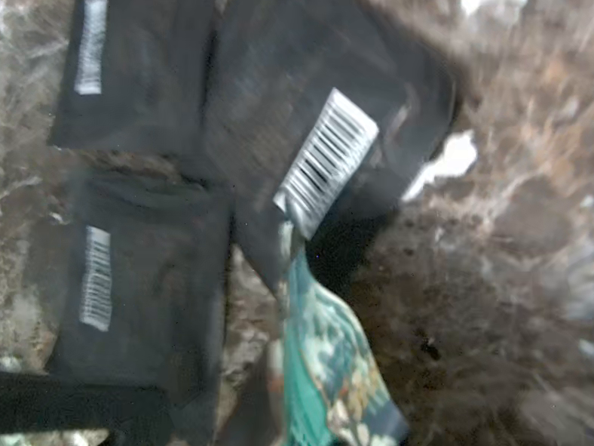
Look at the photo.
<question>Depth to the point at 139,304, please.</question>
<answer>0.184 meters</answer>
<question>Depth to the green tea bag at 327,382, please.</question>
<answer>0.101 meters</answer>
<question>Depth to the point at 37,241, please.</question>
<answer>0.239 meters</answer>
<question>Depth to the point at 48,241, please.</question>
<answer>0.233 meters</answer>
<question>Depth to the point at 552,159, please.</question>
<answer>0.106 meters</answer>
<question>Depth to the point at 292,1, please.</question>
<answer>0.149 meters</answer>
